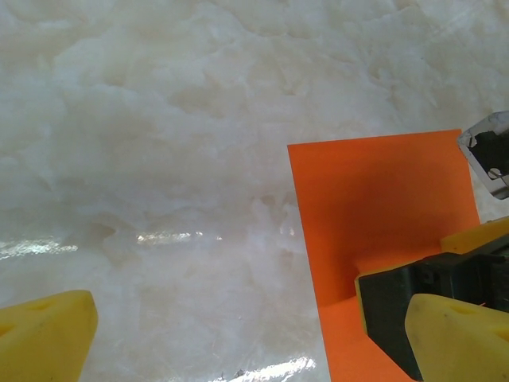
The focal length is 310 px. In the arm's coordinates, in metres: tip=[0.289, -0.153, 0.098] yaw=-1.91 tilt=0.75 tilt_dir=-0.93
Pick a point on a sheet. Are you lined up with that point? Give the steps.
Sheet: at (374, 207)
Spot straight below the gripper: (179, 277)
Offset right in the picture ≈ 0.142 m
Offset up in the picture ≈ 0.045 m
Picture right, in the arm's axes = (cos(yaw), sin(yaw)) = (cos(-1.91), sin(-1.91)) = (-0.333, -0.943)
Picture up, in the arm's axes = (-sin(yaw), cos(yaw)) = (0.943, -0.333)
Move = offset right × picture right + offset up × picture up = 0.142 × (-0.333, -0.943) + 0.045 × (0.943, -0.333) = (-0.005, -0.149) m
New position = tip + move = (0.289, -0.153) + (-0.005, -0.149) = (0.284, -0.302) m
Distance to move = √((-0.005)² + (-0.149)²) = 0.149 m
Lined up (within 0.02 m)? 0.149 ≥ 0.02, so no
